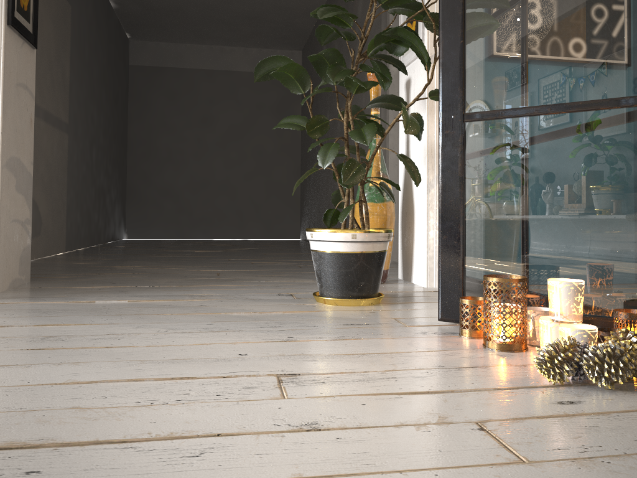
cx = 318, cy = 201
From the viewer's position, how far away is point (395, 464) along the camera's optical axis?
29.8 inches

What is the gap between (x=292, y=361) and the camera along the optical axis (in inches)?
50.6

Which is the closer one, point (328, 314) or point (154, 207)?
point (328, 314)

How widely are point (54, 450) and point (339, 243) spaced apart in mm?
1401

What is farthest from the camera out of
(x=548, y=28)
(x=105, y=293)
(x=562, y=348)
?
(x=105, y=293)

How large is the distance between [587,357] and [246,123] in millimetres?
7836

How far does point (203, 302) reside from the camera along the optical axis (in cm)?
217

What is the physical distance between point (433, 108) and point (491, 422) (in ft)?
6.67

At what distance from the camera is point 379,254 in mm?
2147

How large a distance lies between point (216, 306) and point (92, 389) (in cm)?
101

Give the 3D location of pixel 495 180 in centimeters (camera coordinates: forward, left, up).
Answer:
(168, -54, 6)

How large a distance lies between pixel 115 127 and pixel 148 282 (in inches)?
200

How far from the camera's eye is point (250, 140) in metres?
8.60

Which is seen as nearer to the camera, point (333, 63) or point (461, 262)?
point (461, 262)

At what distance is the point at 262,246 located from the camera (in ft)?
21.4

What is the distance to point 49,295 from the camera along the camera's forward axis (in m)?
2.30

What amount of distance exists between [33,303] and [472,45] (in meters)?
1.84

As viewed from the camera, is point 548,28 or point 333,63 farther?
point 333,63

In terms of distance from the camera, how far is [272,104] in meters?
8.68

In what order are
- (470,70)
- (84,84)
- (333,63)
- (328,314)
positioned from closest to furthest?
(470,70) → (328,314) → (333,63) → (84,84)

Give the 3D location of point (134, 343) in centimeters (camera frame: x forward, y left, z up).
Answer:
(146, 49, -38)

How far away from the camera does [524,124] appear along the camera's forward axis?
1.64 m

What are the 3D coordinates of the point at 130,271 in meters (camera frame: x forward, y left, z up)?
(3.35, 1.14, -0.43)
